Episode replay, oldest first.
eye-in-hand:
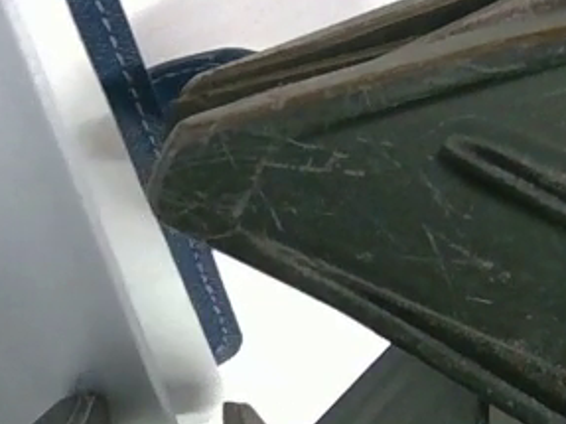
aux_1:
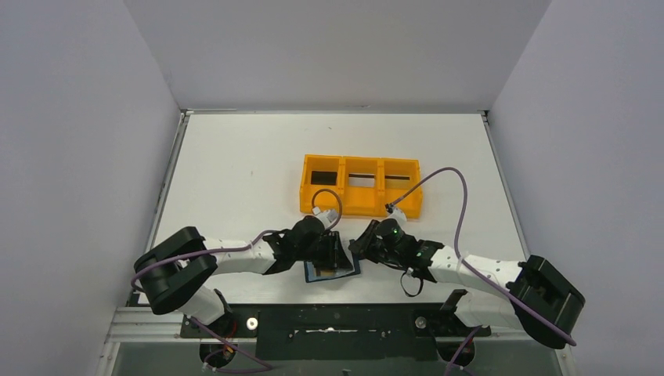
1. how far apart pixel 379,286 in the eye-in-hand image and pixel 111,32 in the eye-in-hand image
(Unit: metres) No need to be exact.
About 0.08 meters.
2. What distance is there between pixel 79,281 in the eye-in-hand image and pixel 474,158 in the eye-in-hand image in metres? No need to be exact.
About 0.07 meters.
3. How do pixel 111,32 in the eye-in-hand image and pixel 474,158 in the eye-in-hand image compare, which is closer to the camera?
Pixel 474,158 in the eye-in-hand image.
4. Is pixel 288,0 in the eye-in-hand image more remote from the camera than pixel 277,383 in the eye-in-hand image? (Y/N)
N.
